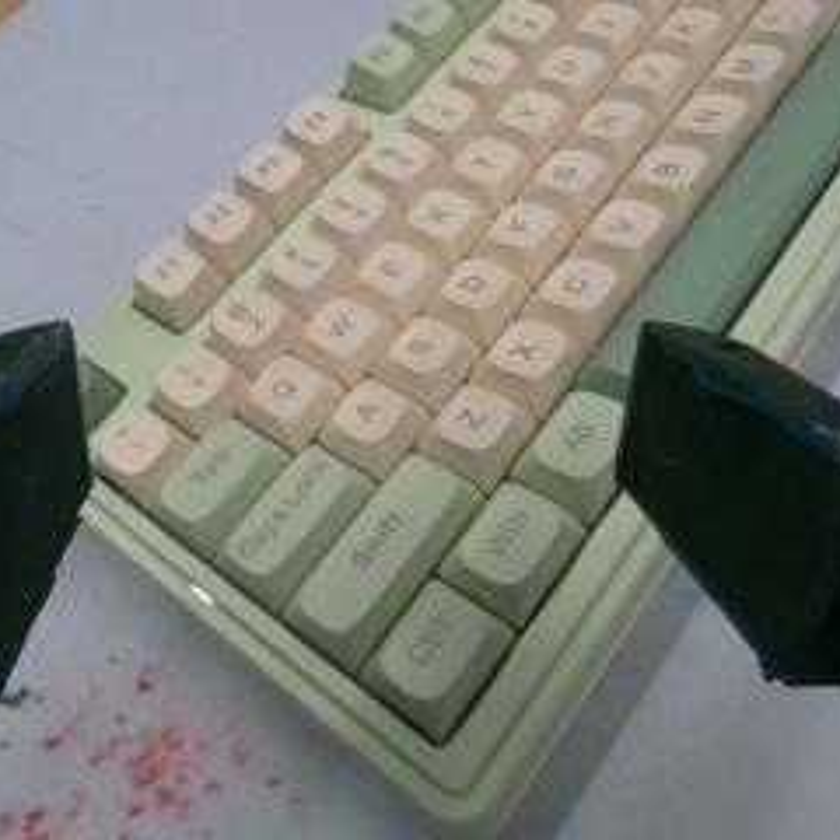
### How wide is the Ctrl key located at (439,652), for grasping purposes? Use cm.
1.6 centimeters.

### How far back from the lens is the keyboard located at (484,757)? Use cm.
12.3 centimeters.

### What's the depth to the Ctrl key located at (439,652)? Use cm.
12.6 centimeters.

